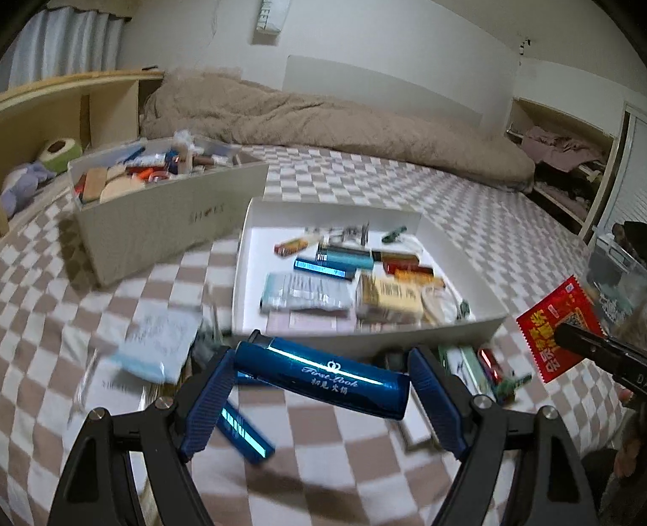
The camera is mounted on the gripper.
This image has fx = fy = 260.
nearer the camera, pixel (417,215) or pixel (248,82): pixel (417,215)
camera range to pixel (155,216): 272 mm
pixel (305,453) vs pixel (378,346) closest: pixel (305,453)
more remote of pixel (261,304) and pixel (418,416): pixel (261,304)
